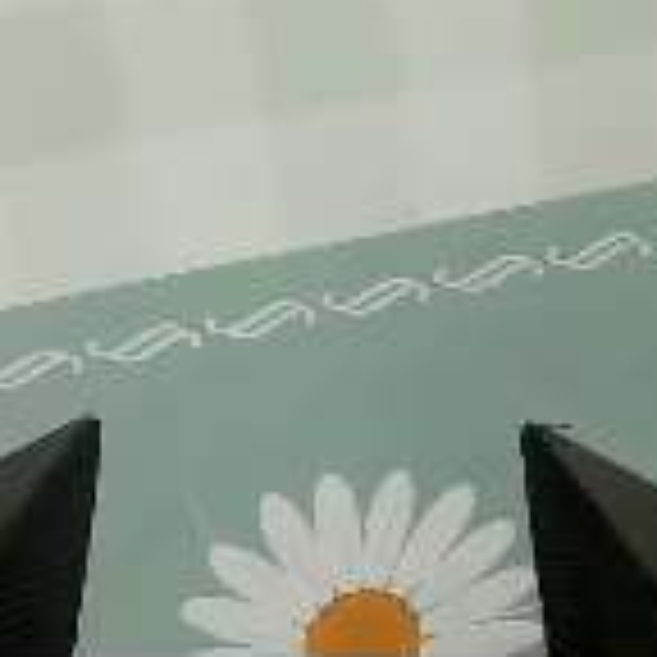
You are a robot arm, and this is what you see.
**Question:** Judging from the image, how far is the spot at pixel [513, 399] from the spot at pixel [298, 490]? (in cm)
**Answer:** 7.2

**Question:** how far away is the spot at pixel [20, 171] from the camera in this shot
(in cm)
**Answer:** 29.9

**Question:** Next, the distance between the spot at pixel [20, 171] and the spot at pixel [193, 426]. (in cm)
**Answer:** 9.0

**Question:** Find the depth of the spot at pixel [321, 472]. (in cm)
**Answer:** 33.8

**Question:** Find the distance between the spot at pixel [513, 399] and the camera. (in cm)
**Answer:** 34.1

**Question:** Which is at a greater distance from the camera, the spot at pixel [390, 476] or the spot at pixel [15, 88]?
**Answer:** spot at pixel [390, 476]

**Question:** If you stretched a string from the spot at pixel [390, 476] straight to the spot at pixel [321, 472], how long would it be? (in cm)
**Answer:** 2.2

